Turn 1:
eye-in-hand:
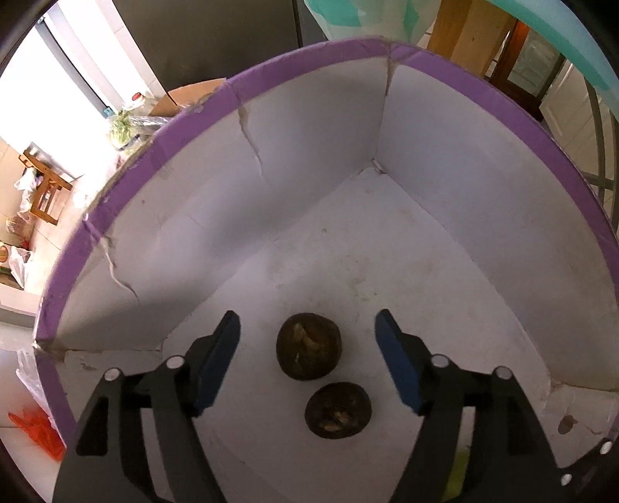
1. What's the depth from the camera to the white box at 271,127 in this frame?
106mm
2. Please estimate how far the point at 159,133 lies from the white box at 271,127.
55mm
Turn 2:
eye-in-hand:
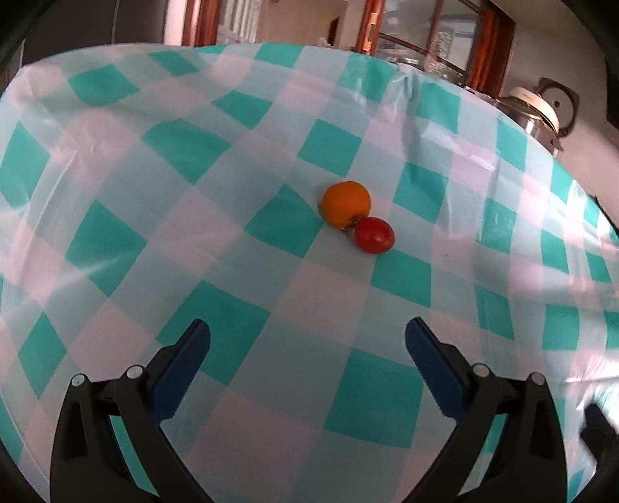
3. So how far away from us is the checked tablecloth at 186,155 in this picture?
148mm
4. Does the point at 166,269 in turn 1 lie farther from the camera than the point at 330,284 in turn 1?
No
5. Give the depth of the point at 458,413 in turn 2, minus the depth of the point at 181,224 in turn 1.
-56mm
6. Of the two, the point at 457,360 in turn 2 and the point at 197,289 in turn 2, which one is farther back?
The point at 197,289 in turn 2
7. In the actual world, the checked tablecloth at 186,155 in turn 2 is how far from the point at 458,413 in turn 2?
209mm
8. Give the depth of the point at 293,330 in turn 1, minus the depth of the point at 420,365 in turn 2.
47mm
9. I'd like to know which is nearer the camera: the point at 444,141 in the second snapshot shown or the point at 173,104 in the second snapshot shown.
The point at 173,104 in the second snapshot shown
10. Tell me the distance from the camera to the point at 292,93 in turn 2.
234mm
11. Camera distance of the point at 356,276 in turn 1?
159mm
